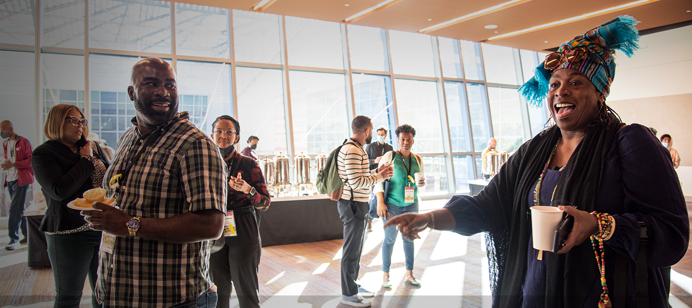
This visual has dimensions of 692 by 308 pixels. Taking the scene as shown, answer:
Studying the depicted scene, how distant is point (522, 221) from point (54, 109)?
107 inches

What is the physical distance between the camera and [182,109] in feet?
24.2

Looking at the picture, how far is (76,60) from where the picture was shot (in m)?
6.63

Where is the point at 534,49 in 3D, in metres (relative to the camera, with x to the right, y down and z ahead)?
(5.52, -3.05, 10.70)

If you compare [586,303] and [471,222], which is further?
[471,222]

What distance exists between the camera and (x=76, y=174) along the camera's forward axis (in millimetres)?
2162

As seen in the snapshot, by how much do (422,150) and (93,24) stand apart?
25.5ft

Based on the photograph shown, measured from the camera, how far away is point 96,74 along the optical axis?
22.1 feet

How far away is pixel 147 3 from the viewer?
283 inches

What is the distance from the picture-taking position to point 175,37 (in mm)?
7285

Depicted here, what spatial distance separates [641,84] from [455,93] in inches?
193

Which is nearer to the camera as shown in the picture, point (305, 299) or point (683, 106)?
point (305, 299)

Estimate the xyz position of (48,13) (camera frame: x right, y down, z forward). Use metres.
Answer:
(-5.32, -2.51, 6.53)

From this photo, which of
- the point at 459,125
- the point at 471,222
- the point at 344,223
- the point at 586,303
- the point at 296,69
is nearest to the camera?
the point at 586,303

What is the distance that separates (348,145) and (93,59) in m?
6.06

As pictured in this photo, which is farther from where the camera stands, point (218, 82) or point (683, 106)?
point (683, 106)

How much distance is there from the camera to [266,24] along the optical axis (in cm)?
819

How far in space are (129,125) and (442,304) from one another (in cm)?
661

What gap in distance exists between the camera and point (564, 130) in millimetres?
1262

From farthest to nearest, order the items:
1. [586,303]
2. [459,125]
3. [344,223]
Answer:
[459,125], [344,223], [586,303]

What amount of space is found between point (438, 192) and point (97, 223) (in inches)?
372

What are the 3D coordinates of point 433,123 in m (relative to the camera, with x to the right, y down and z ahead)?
(2.45, -0.85, 10.23)

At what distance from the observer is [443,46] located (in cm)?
1046
